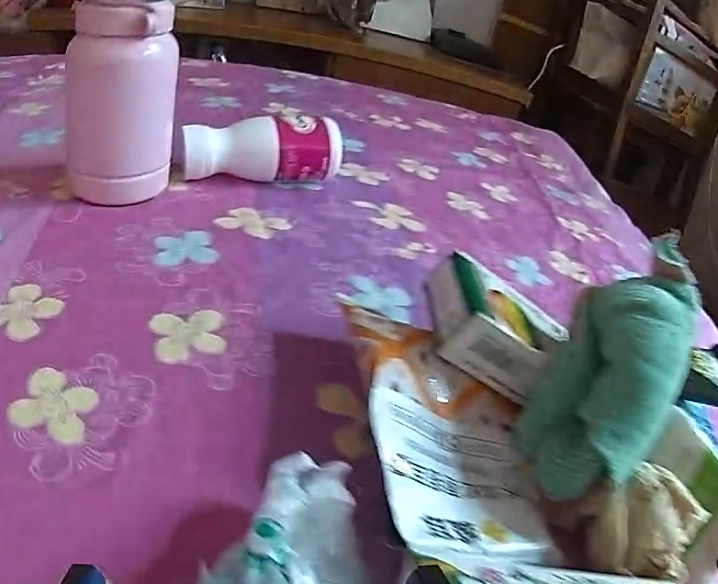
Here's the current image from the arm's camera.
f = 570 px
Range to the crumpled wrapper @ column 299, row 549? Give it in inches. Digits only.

5.8

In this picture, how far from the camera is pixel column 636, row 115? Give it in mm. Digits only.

1365

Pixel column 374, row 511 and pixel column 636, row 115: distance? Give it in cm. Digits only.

151.2

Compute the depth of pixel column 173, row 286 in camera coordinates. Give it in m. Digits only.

0.279

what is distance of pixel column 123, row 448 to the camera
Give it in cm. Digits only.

19.2

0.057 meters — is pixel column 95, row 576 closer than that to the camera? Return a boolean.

false

